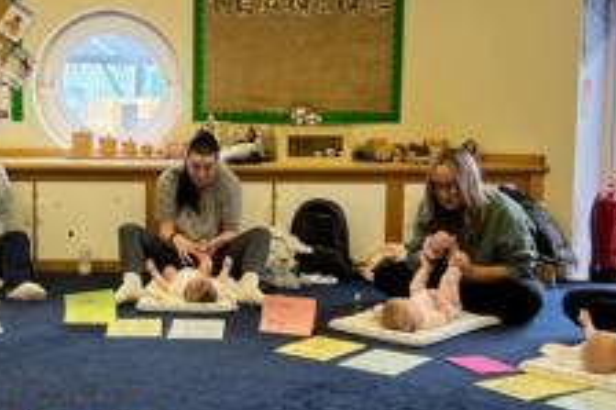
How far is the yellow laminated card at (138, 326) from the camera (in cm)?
440.6
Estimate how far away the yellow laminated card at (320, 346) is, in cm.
407.8
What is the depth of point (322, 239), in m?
5.770
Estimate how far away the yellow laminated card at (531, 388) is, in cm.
354.9
